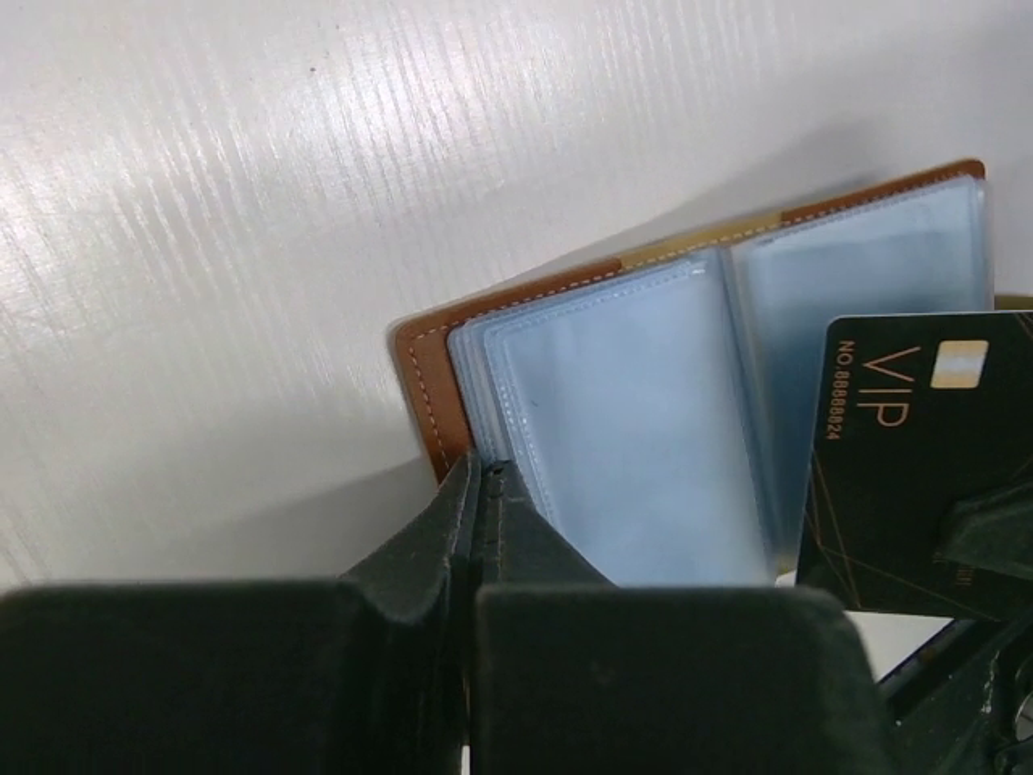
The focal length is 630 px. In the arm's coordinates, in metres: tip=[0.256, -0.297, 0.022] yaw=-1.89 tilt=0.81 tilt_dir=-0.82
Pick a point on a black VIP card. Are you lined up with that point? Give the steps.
Black VIP card: pixel (924, 428)
Spot straight below the gripper: (480, 466)
Gap right in the picture ≈ 0.082 m
Gap up in the picture ≈ 0.012 m
Picture right, in the arm's axes = (cos(yaw), sin(yaw)) = (cos(-1.89), sin(-1.89)) = (-0.314, -0.949)
Picture up, in the arm's axes = (-sin(yaw), cos(yaw)) = (0.949, -0.314)
Move = gap right × picture right + gap up × picture up = 0.082 × (-0.314, -0.949) + 0.012 × (0.949, -0.314) = (-0.014, -0.082) m
New position = tip + move = (0.256, -0.297) + (-0.014, -0.082) = (0.242, -0.379) m
Length of the move = √((-0.014)² + (-0.082)²) = 0.083 m
Lined up (within 0.02 m)? 0.083 ≥ 0.02, so no
